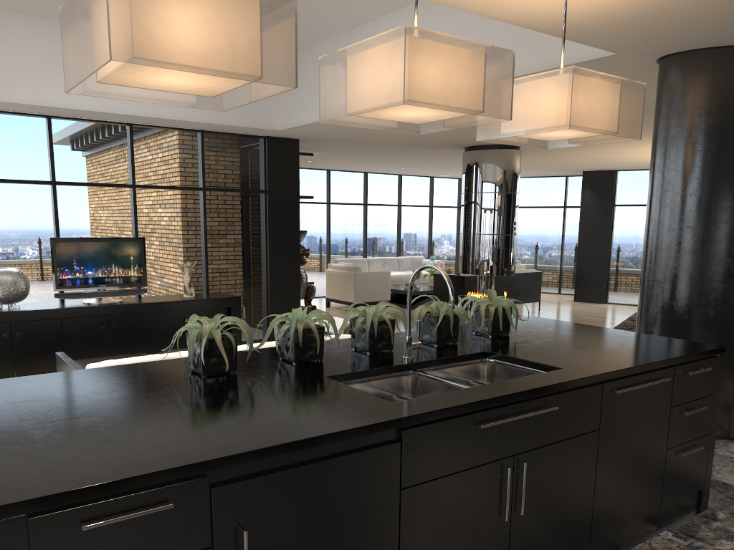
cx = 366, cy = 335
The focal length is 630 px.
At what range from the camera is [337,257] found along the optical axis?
14.0 metres

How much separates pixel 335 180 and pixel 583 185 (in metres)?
5.22

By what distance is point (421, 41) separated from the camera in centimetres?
215

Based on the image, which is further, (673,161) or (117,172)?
(117,172)

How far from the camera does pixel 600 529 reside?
266 cm

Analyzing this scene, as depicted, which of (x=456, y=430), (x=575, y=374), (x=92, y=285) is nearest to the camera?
(x=456, y=430)

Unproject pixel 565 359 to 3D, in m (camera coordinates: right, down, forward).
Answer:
(0.86, 0.11, 2.74)

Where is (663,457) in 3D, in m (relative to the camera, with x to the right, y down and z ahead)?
(1.35, 0.55, 2.88)

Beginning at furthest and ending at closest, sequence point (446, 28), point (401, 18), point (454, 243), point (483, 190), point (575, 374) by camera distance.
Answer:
point (454, 243) → point (483, 190) → point (401, 18) → point (446, 28) → point (575, 374)

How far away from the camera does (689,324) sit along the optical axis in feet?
13.8

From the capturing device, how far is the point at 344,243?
554 inches

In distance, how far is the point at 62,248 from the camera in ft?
21.9

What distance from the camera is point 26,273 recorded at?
273 inches

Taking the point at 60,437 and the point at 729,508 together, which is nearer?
the point at 60,437

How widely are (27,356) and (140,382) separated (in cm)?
493

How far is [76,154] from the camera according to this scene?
7.06 m

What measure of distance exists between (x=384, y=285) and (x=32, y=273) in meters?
6.26

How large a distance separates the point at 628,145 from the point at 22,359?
811 centimetres

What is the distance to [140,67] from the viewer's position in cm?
180

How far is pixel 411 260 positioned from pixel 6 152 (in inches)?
374

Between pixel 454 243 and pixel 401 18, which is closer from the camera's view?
pixel 401 18

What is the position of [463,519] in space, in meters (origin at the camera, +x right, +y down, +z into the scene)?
(0.33, 0.62, 2.14)

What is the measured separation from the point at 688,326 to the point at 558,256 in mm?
11107
